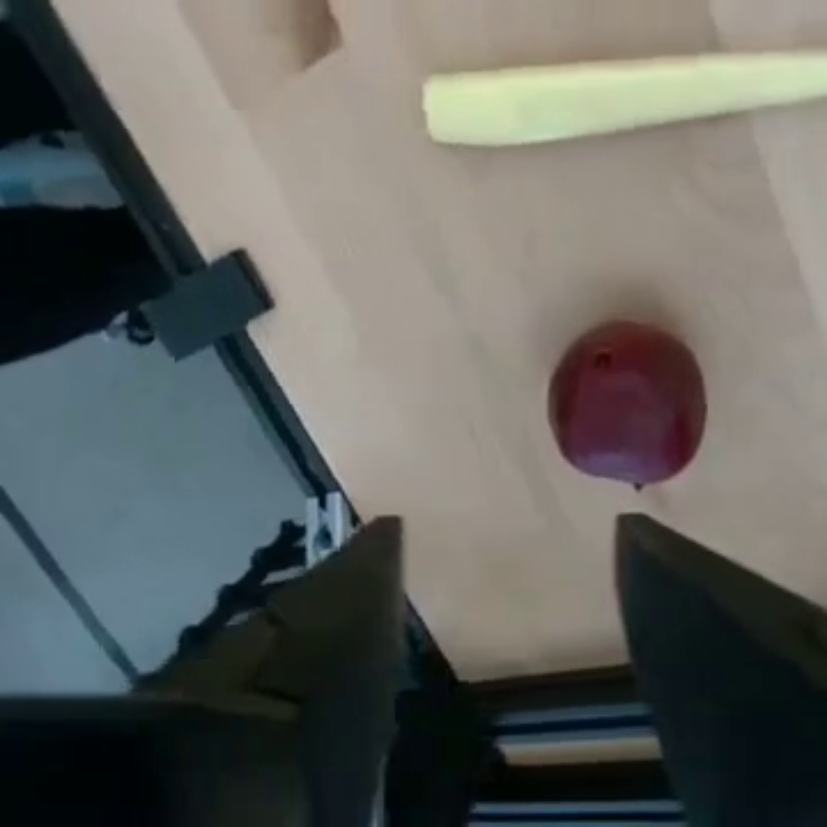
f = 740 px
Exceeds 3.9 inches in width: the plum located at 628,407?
Nope.
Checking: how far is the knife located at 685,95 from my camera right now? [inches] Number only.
7
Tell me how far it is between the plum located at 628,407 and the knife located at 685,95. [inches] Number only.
3
